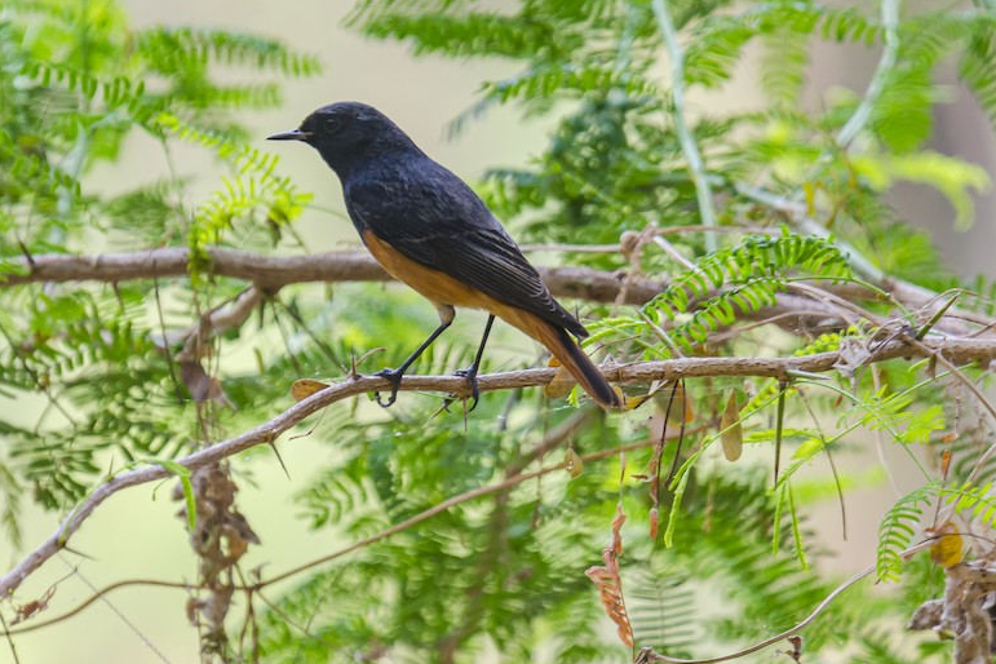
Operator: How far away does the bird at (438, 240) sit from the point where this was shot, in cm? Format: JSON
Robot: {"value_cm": 55.8}
